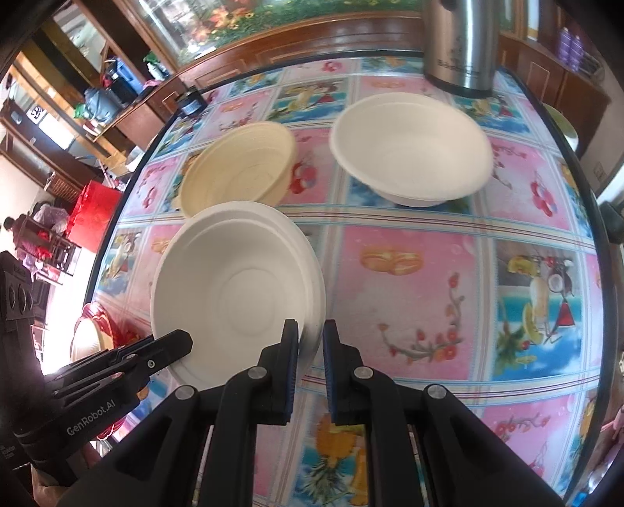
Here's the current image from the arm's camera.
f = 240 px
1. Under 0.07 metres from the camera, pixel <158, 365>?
No
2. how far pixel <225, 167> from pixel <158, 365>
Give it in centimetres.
Approximately 24 centimetres
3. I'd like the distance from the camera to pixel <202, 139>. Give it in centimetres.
Approximately 35 centimetres
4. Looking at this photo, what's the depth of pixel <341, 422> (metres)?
Approximately 0.07 metres
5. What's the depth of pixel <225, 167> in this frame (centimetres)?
Approximately 27 centimetres
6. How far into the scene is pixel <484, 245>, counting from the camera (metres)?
Approximately 0.17 metres
